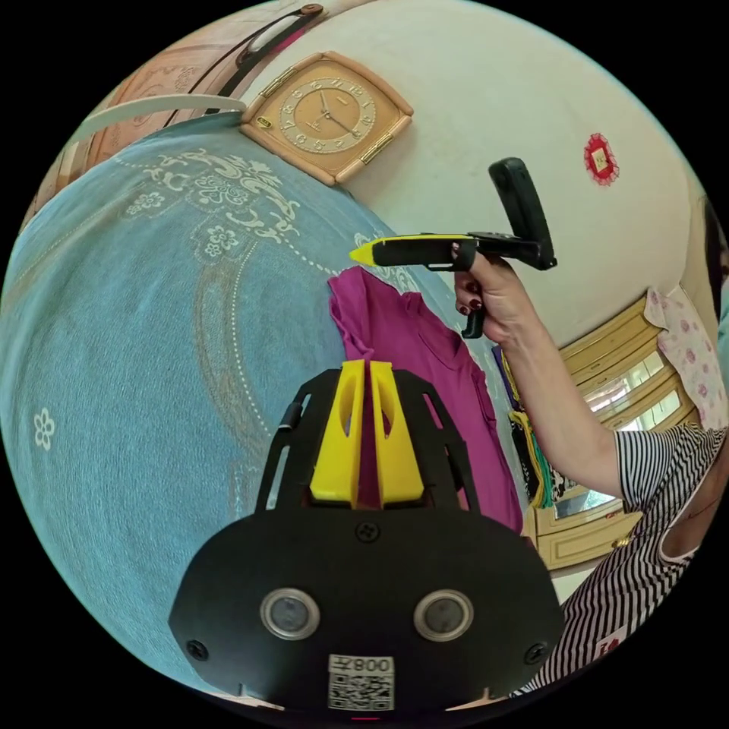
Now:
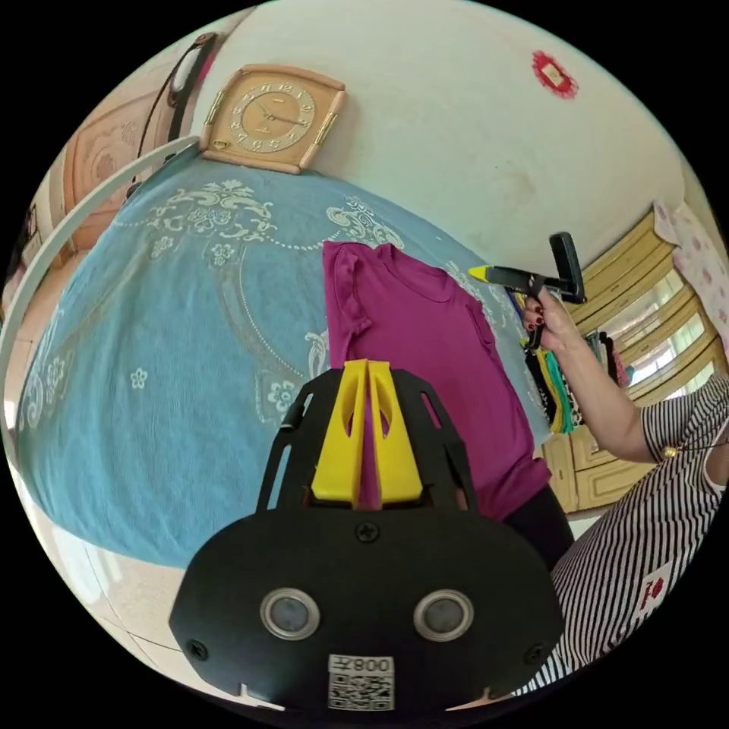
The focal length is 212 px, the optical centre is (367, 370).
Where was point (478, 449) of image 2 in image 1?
hidden
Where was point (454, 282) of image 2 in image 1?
[465, 349]
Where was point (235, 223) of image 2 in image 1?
[251, 209]
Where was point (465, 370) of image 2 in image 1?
[473, 452]
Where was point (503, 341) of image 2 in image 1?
[498, 416]
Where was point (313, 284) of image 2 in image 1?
[334, 324]
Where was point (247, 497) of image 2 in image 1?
hidden
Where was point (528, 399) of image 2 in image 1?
[513, 477]
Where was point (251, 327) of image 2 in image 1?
[237, 378]
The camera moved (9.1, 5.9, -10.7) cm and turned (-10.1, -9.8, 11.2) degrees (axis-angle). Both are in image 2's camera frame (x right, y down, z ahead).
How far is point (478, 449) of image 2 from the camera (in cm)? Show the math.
In image 1: hidden, so can't triangulate
Estimated depth ~ 42.6 cm
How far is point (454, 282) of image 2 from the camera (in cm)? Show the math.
In image 1: (465, 349)
Lens distortion: too large to triangulate
Estimated depth ~ 65.0 cm
